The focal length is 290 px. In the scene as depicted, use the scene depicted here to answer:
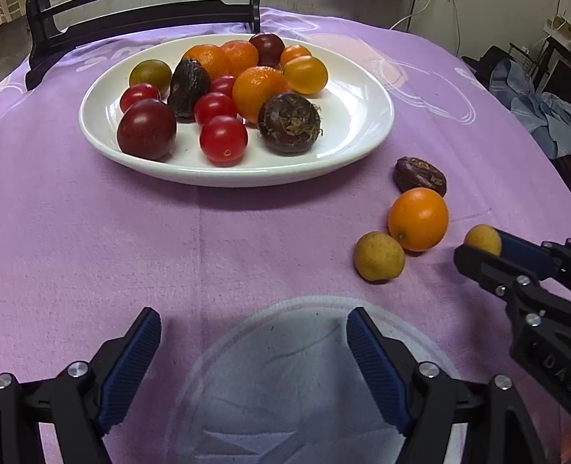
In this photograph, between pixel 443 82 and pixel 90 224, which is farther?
pixel 443 82

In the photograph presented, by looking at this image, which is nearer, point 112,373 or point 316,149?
point 112,373

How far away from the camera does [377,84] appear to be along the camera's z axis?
0.228 meters

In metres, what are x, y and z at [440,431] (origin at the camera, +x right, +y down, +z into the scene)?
(0.041, 0.049, 0.051)

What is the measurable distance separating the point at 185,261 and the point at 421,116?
275mm

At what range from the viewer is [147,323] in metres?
0.098

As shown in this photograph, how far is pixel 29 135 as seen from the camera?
0.604 feet

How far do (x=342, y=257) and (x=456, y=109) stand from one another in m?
0.289

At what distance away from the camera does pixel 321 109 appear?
0.234 meters

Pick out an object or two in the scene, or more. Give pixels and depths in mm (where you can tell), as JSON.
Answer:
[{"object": "dark brown fruit", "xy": [420, 175], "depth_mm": 183}, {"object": "white plate", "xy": [355, 137]}, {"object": "small yellow fruit", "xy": [379, 256], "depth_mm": 139}]

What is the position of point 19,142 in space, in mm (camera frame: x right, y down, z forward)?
(-256, -92, 178)

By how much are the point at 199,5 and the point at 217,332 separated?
0.426 metres

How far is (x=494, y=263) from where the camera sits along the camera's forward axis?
0.120 m

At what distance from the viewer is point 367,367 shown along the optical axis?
9.6cm

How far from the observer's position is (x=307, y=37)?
1.151 feet

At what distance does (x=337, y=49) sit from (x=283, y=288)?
350 millimetres

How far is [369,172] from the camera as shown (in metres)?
0.203

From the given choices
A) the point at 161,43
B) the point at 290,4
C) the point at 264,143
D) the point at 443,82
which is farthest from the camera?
the point at 290,4
